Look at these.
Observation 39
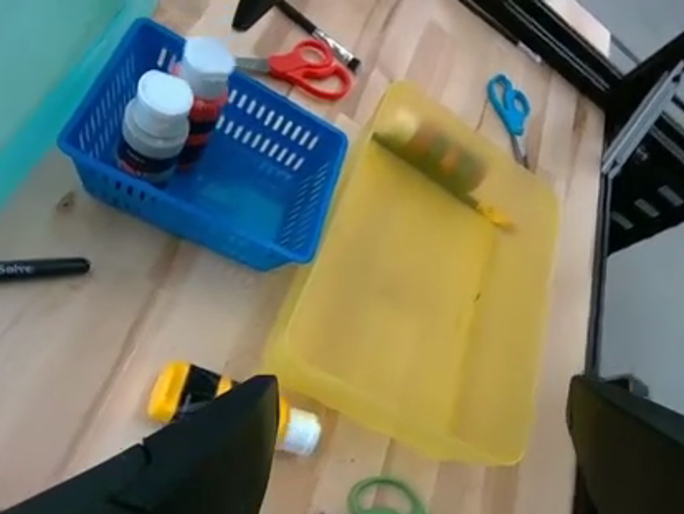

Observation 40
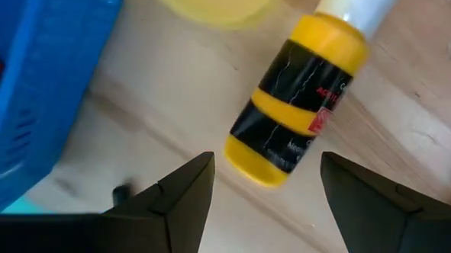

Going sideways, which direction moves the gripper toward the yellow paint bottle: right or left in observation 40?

right

